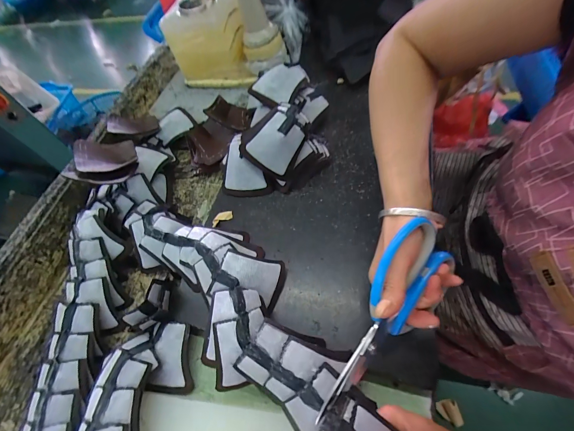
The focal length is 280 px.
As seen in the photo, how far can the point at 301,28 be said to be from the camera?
0.58 meters

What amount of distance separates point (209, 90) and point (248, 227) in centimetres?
33.7

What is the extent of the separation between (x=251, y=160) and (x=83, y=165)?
234 millimetres

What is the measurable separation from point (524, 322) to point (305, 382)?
0.28 m

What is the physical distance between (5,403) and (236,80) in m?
0.58

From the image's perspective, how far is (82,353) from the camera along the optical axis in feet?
1.09

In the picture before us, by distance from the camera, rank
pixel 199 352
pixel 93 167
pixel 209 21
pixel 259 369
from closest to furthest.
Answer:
pixel 259 369 → pixel 199 352 → pixel 93 167 → pixel 209 21

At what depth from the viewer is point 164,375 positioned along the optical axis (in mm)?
318

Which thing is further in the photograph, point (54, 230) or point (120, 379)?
point (54, 230)

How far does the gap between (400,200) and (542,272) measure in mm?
124

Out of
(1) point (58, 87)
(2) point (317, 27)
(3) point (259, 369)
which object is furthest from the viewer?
(1) point (58, 87)

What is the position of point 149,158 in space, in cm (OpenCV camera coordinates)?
(-22.2, -9.2, 45.1)

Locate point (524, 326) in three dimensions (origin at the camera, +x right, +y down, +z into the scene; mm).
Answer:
(281, 132, 331)

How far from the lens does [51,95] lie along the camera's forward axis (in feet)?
5.94

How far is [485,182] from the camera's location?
0.38 metres

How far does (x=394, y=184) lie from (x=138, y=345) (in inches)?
12.99

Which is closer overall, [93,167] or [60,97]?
[93,167]

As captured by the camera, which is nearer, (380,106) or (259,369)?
(259,369)

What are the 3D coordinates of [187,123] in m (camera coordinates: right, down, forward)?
(-0.184, -0.169, 0.516)

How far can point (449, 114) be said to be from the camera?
2.801 feet

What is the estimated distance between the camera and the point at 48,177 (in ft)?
5.13

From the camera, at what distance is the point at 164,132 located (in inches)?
19.95

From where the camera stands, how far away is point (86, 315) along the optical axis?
13.68 inches
